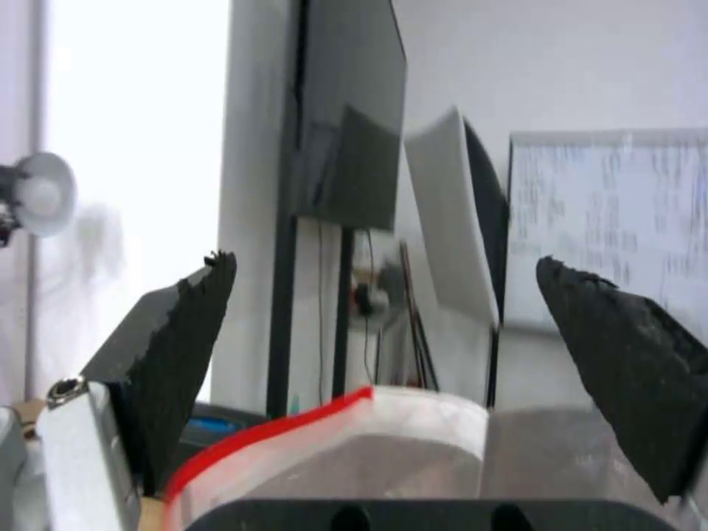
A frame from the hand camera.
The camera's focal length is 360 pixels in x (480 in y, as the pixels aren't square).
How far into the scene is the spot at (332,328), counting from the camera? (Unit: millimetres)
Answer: 1355 mm
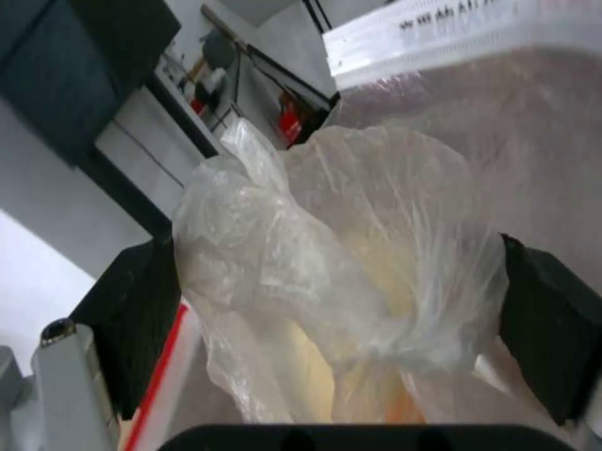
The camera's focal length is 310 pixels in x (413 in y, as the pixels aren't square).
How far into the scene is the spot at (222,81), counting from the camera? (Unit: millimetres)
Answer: 2036 mm
